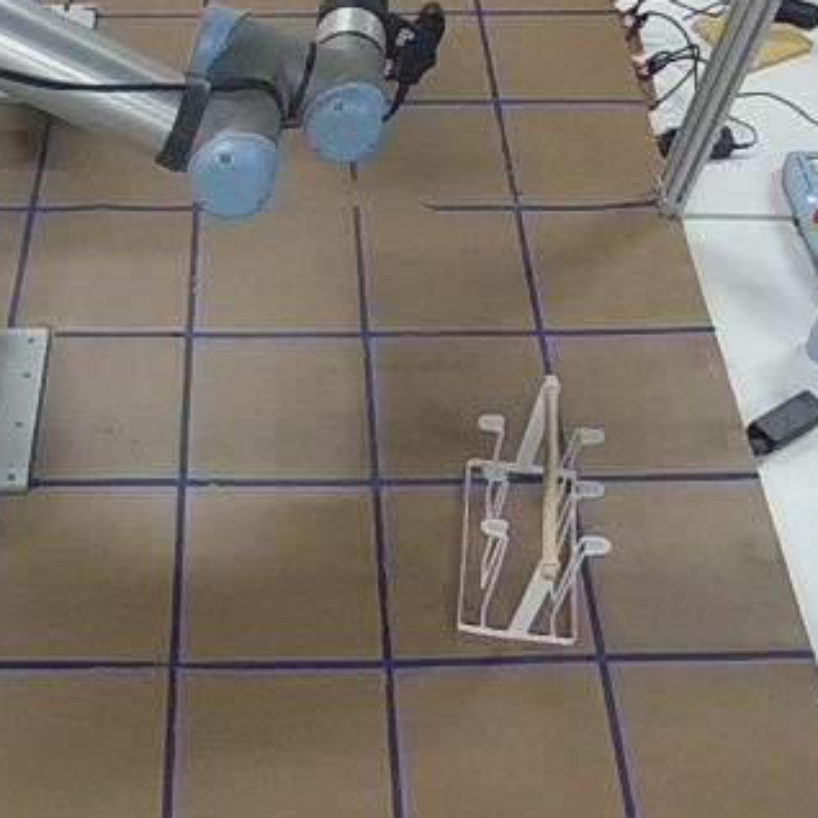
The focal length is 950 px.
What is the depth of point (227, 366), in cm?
126.9
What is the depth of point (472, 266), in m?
1.35
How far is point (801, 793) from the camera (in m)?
0.98
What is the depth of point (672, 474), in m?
1.18
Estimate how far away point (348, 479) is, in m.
1.18
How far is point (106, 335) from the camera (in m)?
1.30
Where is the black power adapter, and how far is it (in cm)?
(798, 415), 129.3 cm
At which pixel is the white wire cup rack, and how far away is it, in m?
(518, 513), 1.152 m
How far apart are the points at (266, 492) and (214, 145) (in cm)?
46.5
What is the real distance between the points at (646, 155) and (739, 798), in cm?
98.2
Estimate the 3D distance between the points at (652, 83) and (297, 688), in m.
1.28
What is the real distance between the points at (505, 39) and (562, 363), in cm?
71.4
